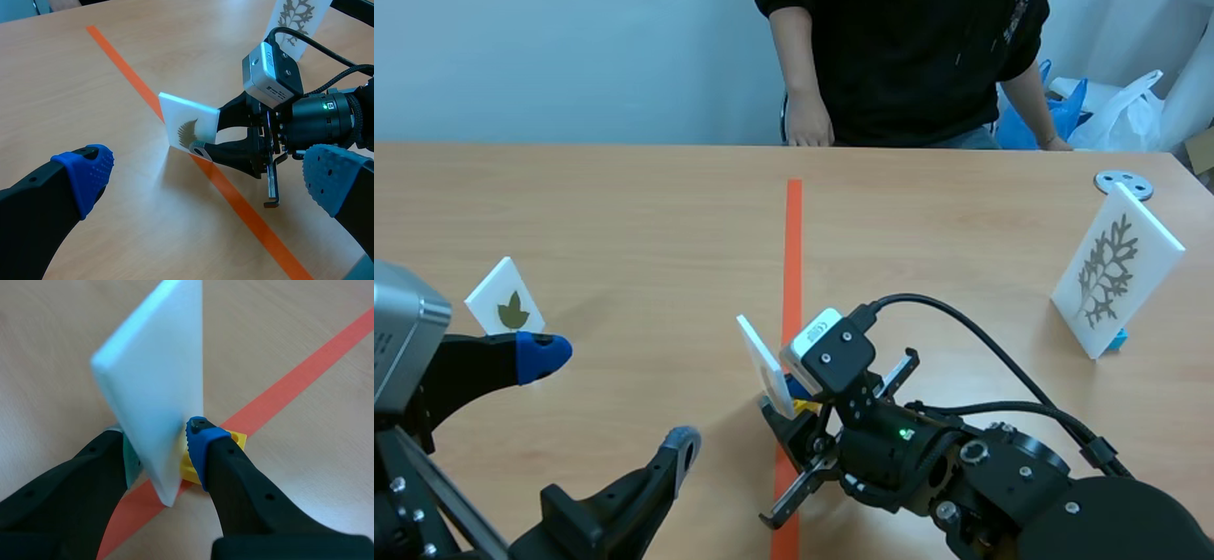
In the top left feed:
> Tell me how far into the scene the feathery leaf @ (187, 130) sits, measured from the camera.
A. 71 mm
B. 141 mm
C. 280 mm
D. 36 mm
C
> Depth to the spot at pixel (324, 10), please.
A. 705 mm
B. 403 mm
B
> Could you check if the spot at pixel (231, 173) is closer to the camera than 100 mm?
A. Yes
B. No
B
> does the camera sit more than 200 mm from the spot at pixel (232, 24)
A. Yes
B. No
A
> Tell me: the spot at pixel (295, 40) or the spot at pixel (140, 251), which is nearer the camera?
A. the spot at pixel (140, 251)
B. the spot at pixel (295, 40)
A
